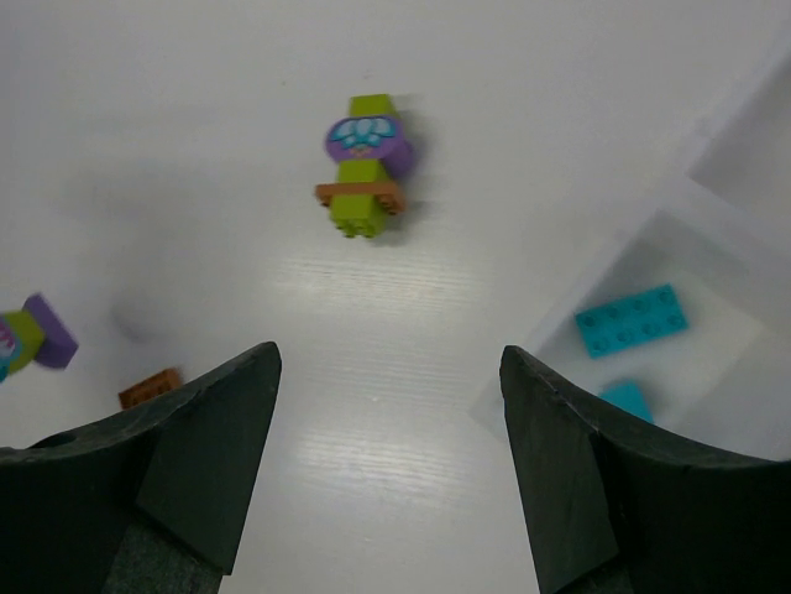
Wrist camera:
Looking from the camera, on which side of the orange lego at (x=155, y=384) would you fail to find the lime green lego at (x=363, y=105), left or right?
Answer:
left
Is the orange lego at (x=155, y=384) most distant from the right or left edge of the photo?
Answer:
right
